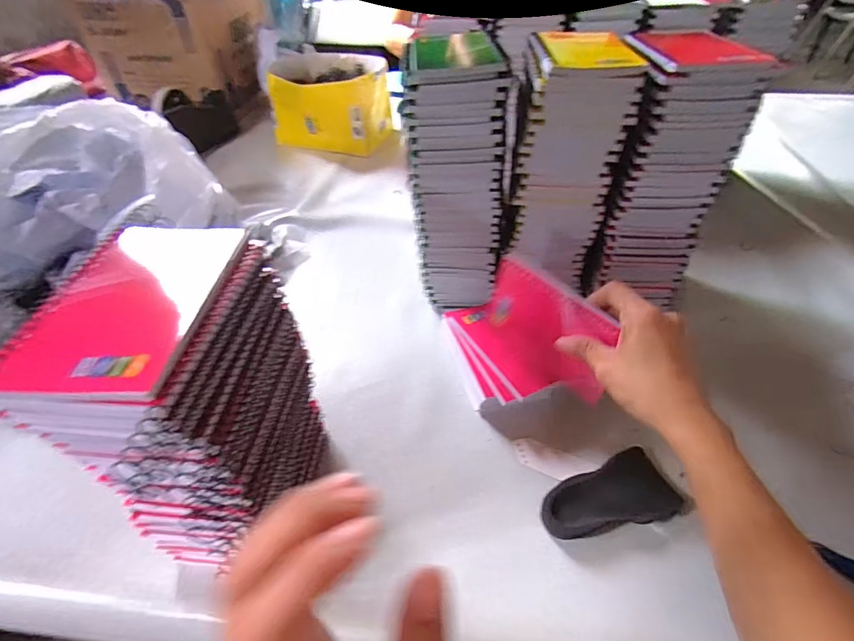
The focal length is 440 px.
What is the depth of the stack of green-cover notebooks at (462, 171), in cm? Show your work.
Opposite edges: (457, 33), (439, 313)
Real span ≈ 31.4 cm
Span in the image = sqrt((457 - 439)^2 + (313 - 33)^2) = 281 px
Distance from the camera = focal length * real span / span in the image = 440 * 31.4 / 281 = 49.2 cm
